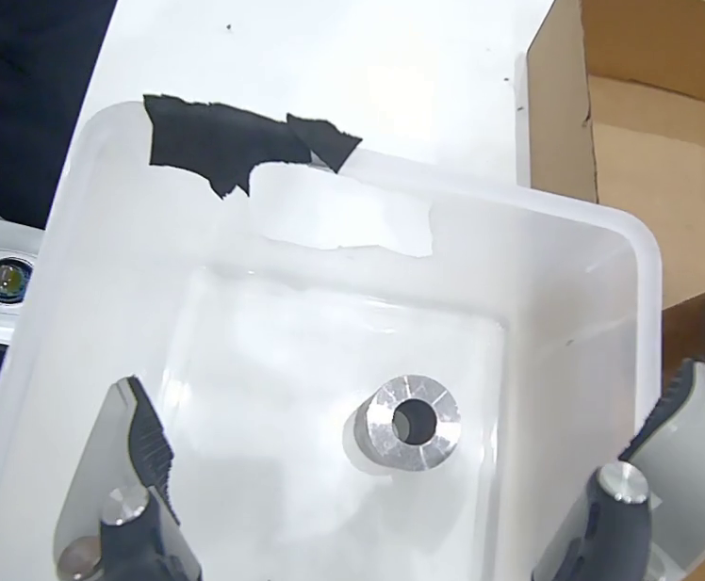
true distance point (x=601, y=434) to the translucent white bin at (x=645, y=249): 0.069 meters
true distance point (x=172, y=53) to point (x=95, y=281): 0.182 meters
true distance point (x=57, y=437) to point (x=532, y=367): 0.197 meters
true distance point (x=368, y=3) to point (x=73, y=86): 0.361 meters
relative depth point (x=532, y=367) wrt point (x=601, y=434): 0.065 meters
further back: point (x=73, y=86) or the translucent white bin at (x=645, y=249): point (x=73, y=86)
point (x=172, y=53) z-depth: 0.284 meters
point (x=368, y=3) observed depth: 0.312 meters
